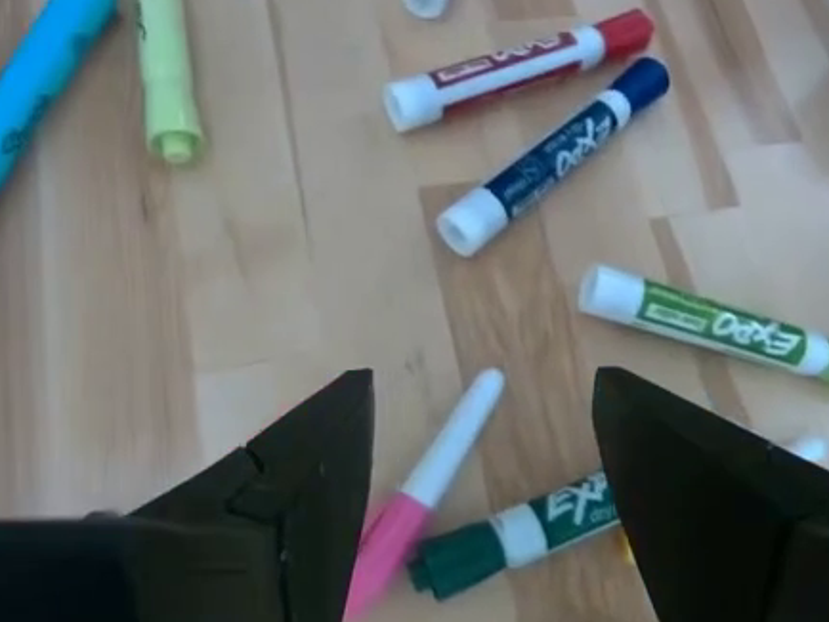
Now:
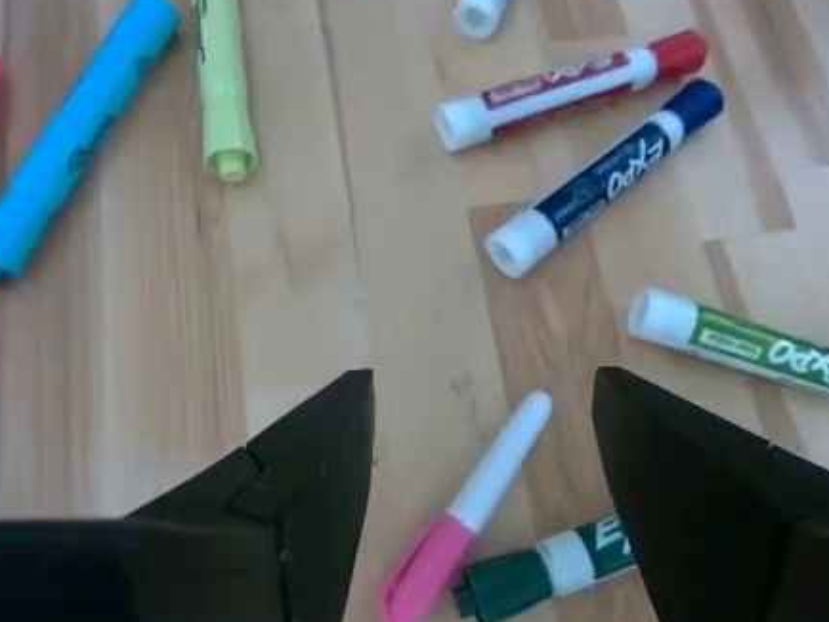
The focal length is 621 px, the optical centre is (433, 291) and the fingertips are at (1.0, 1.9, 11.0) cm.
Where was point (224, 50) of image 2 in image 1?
[166, 28]
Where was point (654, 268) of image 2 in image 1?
[602, 245]
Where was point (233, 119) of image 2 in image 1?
[177, 99]
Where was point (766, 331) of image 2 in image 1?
[710, 304]
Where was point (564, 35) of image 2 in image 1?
[512, 14]
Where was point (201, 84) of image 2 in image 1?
[142, 63]
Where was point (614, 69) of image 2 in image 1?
[562, 48]
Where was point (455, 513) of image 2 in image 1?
[409, 490]
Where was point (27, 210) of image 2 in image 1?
out of view
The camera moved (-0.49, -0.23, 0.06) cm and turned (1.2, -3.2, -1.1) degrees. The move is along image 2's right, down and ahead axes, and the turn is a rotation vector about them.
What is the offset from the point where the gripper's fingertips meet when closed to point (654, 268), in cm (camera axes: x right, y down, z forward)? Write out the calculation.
Match in image 1: (602, 245)
Lens distortion: small
Without the rotation = (602, 245) rotated by (-1.2, 3.2, 1.1) degrees = (640, 261)
Parallax in x = 640 − 654 = -14 px
Pixels from centre = 640 − 433 = 207 px
Depth = (focal length × move right − pixels from centre × move ahead) ÷ parallax = (621 × (-0.49) − 207 × 0.06) ÷ (-14) = (-304.29 − 12.42) ÷ (-14) = -316.71 ÷ (-14) = 22.6 cm
Right of the camera = (x − centre x) × depth ÷ focal length = (654 − 433) × 22.6 ÷ 621 = 8.0 cm
Down from the camera = (y − centre y) × depth ÷ focal length = (268 − 291) × 22.6 ÷ 621 = -0.8 cm
From the fingertips = (right, down, depth) − fingertips = (8.0, -0.8, 22.6) − (1.0, 1.9, 11.0) = (7.0, -2.7, 11.6) cm
Is that point where the fingertips would close? no
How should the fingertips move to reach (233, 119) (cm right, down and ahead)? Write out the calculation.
Match in image 1: (177, 99)
Lens distortion: small, but the shift is too small to rely on once the turn is undone
Depth ≈ 21.9 cm
Right of the camera = (x − centre x) × depth ÷ focal length = (233 − 433) × 21.9 ÷ 621 = -7.1 cm
Down from the camera = (y − centre y) × depth ÷ focal length = (119 − 291) × 21.9 ÷ 621 = -6.1 cm
From the fingertips = (right, down, depth) − fingertips = (-7.1, -6.1, 21.9) − (1.0, 1.9, 11.0) = (-8.1, -8.0, 10.9) cm
Is that point where the fingertips would close? no
